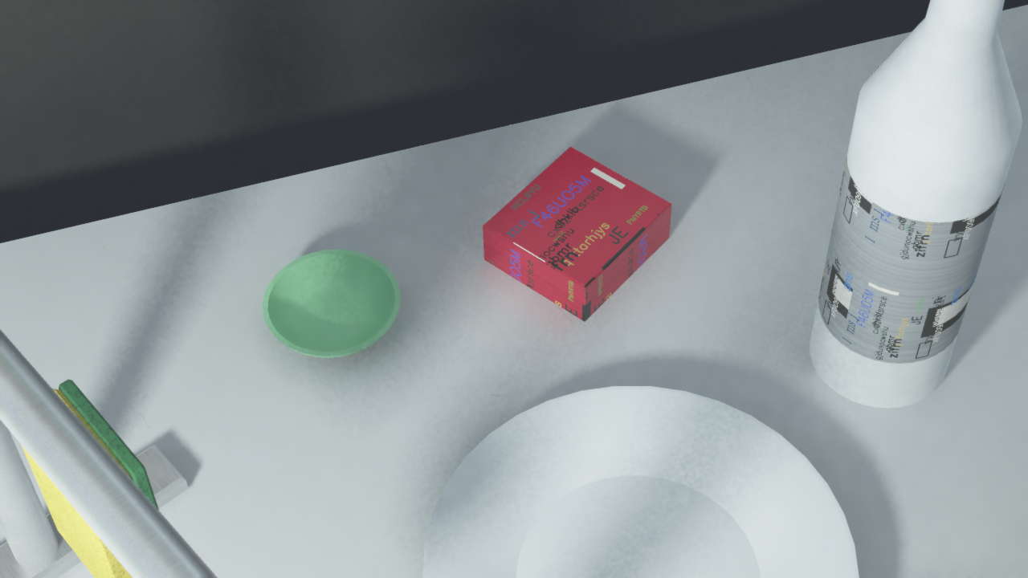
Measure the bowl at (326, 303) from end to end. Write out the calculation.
True size ~ 7.6 cm
Endpoints: (262, 309), (399, 297)
Apparent size = sqrt((399 - 262)**2 + (309 - 297)**2) = 138 px
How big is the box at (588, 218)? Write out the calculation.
True size ~ 8.7 cm
Endpoints: (523, 284), (628, 179)
Apparent size = sqrt((628 - 523)**2 + (284 - 179)**2) = 148 px
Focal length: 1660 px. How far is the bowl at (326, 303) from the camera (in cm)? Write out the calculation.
Distance from the camera = focal length * true size / apparent size = 1660 * 7.6 / 138 = 91.4 cm
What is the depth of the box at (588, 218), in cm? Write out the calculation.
Distance from the camera = focal length * true size / apparent size = 1660 * 8.7 / 148 = 97.6 cm
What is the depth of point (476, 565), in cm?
82.4
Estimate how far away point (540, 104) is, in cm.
118.5
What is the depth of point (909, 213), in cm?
78.0
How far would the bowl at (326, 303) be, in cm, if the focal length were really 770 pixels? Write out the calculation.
Distance from the camera = focal length * true size / apparent size = 770 * 7.6 / 138 = 42.4 cm
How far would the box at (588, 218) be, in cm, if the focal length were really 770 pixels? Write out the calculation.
Distance from the camera = focal length * true size / apparent size = 770 * 8.7 / 148 = 45.3 cm
